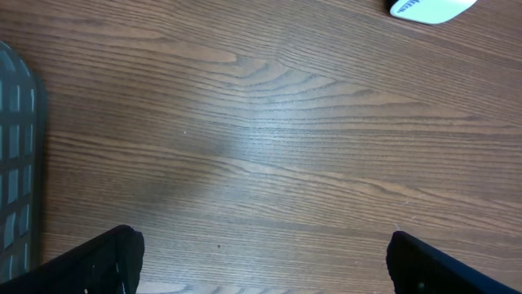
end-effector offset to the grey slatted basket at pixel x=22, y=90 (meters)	left: 0.20; up: 0.02; forward: 0.15
